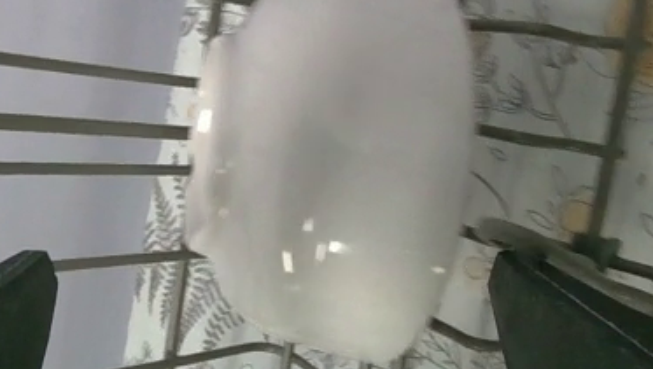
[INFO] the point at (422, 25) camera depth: 17.4cm.
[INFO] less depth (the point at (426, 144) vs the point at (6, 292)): The point at (6, 292).
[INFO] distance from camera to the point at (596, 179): 24.6cm.
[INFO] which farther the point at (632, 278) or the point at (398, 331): The point at (632, 278).
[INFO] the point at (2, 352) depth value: 11.8cm.
